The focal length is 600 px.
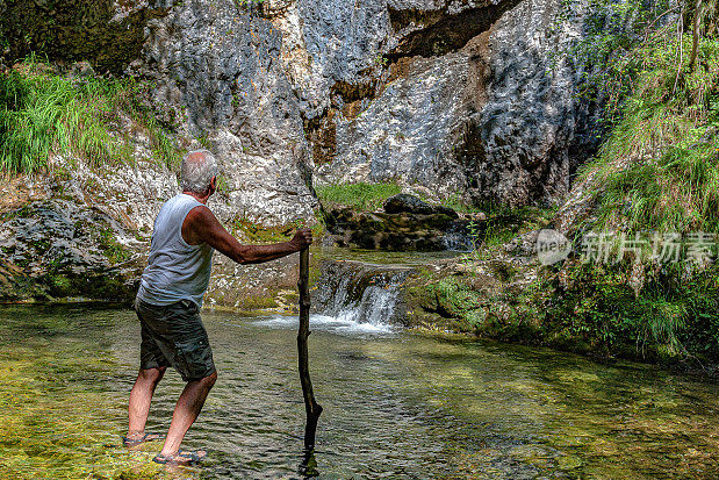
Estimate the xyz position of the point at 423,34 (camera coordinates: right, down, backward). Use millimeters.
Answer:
(1870, -6077, -17939)

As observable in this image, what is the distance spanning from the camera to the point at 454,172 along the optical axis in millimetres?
17053

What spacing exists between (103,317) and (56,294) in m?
1.49

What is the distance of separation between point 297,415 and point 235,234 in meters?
7.04

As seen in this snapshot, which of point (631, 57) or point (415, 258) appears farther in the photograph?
point (415, 258)

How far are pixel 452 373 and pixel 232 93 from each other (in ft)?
28.6

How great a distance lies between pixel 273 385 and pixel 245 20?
32.5ft

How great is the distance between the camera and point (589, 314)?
7.47m

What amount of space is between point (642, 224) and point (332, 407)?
15.3 feet

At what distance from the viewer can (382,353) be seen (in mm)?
6956

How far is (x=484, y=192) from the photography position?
16583 millimetres

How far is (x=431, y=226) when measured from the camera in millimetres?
14460

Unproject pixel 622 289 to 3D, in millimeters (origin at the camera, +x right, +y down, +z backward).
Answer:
(3113, 596, -7299)

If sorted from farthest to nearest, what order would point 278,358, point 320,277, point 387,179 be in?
point 387,179
point 320,277
point 278,358

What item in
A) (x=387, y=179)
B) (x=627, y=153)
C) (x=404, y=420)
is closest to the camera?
(x=404, y=420)

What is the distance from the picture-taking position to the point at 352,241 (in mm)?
14205

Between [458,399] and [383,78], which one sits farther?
[383,78]

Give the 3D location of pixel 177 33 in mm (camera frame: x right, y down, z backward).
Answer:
(-3712, -4200, -12074)

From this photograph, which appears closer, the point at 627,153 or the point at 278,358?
the point at 278,358

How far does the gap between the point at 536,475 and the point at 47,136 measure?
31.5ft

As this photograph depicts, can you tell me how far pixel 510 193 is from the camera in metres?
16.3

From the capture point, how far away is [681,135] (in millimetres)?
7992

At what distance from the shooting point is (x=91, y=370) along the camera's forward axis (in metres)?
5.37
